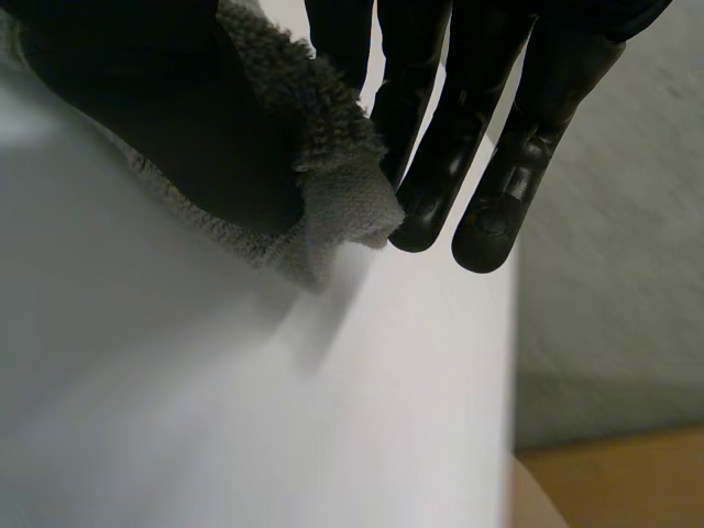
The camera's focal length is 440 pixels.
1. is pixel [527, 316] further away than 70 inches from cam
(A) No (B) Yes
A
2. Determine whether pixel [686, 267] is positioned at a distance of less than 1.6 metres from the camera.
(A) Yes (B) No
A
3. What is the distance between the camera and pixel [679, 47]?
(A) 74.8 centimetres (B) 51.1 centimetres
B
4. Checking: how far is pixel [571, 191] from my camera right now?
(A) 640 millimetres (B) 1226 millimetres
A
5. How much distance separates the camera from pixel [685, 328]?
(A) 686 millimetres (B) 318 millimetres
A
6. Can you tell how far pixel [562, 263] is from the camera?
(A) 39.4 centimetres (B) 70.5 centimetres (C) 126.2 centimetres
B
